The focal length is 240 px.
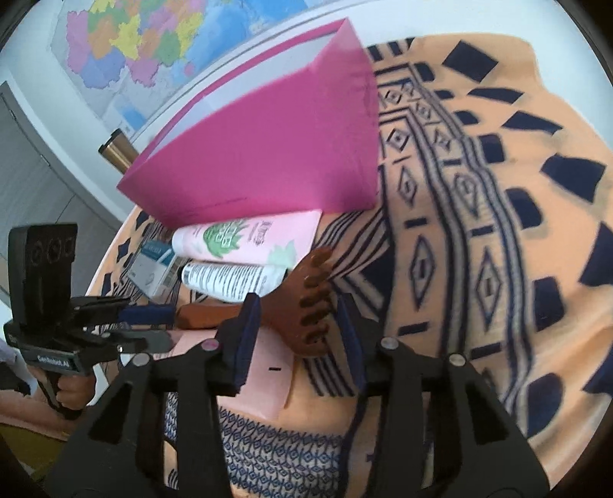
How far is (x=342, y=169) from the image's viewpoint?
0.134m

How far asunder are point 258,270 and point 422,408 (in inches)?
5.27

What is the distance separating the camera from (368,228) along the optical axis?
0.149 meters

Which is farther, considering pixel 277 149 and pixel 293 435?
pixel 277 149

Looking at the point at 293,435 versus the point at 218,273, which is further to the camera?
the point at 218,273

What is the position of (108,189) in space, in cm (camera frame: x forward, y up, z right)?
(102.6, 29.8, -110.1)

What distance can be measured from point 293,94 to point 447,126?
159mm

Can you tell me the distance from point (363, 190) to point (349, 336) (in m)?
0.093

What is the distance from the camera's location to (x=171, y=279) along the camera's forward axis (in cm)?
21.6

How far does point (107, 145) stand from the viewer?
0.392 m

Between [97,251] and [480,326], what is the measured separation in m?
1.668

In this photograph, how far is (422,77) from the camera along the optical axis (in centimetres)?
22.8

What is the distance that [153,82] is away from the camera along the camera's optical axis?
384 millimetres

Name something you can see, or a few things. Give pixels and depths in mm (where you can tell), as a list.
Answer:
- patterned cloth (498, 191)
- wooden comb (310, 302): 125 mm

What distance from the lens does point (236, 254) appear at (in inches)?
6.72

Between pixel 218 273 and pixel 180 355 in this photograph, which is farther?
pixel 218 273

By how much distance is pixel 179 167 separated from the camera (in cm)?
16.8

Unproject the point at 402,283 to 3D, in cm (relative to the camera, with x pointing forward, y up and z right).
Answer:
(11.7, -2.3, 5.6)
